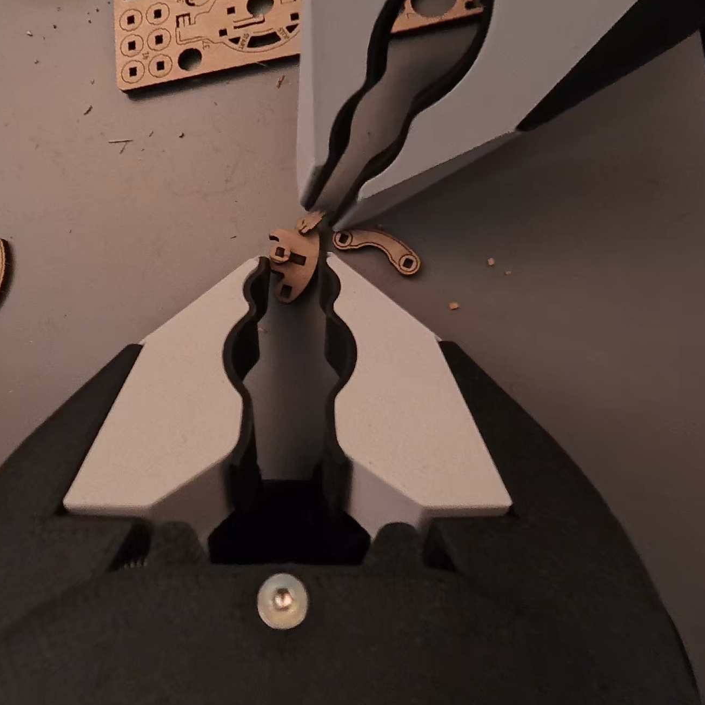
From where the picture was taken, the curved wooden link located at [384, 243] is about 15 cm away.
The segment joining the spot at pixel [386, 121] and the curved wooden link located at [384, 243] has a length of 5 cm.
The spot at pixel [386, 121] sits 15 cm from the camera.
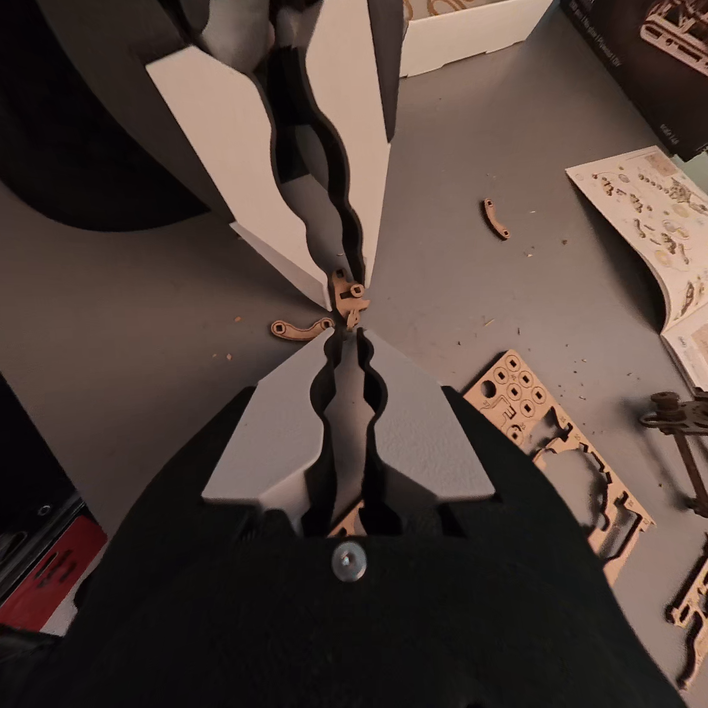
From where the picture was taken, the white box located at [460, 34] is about 21 cm away.
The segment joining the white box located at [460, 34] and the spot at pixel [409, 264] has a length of 18 cm.
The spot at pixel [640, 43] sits 27 cm from the camera.
